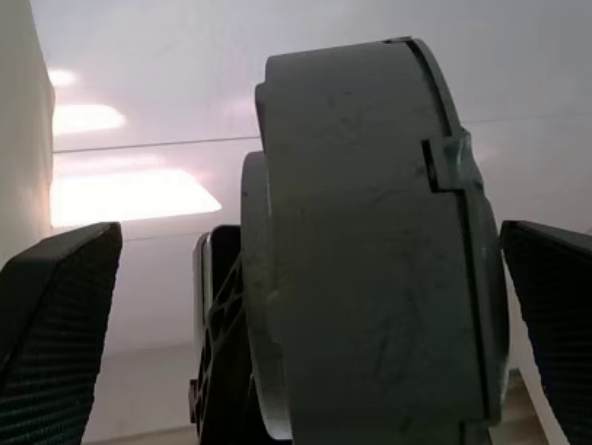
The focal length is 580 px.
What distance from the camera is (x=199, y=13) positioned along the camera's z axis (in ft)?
2.659

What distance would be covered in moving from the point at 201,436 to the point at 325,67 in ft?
0.366

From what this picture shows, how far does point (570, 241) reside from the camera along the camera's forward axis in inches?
3.40

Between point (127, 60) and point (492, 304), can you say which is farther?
point (127, 60)

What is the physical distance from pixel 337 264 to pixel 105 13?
801mm

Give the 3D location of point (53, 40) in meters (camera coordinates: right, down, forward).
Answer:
(-0.348, -0.261, 0.783)

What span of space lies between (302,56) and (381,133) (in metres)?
0.026

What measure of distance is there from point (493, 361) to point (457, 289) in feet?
0.037

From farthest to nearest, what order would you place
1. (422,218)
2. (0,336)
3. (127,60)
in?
(127,60), (422,218), (0,336)

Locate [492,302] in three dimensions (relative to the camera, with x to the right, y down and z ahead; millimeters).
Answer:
(29, 12, 89)

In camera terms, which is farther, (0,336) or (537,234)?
(537,234)

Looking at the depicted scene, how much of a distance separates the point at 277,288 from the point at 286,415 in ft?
0.067

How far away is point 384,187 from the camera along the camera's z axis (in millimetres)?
89

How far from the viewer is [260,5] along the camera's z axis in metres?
0.823

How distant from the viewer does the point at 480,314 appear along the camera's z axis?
8.7 cm

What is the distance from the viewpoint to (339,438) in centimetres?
8.4

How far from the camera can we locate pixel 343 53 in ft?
0.357

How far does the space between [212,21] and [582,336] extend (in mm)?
821

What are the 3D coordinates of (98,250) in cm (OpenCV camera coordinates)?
(-3.1, 0.4, 9.0)

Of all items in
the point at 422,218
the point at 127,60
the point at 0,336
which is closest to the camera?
the point at 0,336

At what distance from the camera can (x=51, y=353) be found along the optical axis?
7.2 cm

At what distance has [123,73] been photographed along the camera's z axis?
2.777 feet
